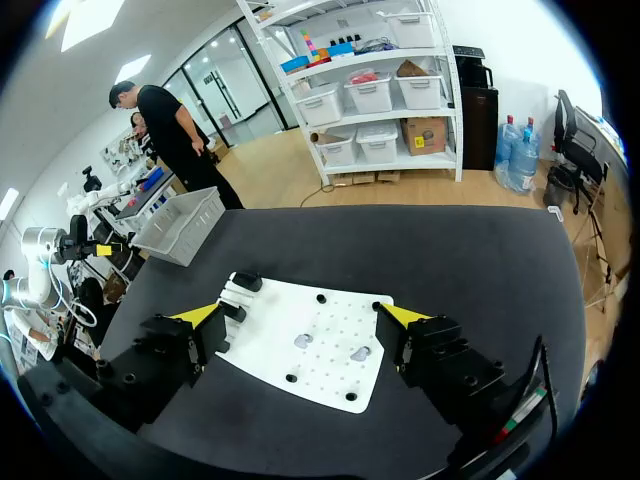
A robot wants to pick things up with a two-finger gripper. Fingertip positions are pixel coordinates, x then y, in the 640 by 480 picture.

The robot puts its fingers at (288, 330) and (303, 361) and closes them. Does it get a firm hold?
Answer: No

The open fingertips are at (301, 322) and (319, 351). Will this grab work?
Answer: Yes

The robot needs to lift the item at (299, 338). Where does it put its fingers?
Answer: [[300, 326], [309, 354]]

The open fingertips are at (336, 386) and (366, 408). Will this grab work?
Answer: Yes

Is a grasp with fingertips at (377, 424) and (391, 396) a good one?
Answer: No

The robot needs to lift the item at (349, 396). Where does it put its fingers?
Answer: [[344, 407], [359, 385]]

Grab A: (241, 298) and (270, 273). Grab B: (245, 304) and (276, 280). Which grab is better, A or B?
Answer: A

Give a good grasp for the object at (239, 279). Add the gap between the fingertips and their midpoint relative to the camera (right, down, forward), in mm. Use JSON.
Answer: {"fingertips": [[247, 302], [256, 268]], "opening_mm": 67, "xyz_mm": [-95, 89, 349]}

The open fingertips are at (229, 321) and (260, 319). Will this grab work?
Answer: Yes

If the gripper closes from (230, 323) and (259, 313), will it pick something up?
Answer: Yes

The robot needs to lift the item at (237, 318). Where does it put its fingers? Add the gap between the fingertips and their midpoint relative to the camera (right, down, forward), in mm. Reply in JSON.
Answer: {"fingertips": [[234, 327], [256, 309]], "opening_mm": 49, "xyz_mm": [-98, 135, 304]}

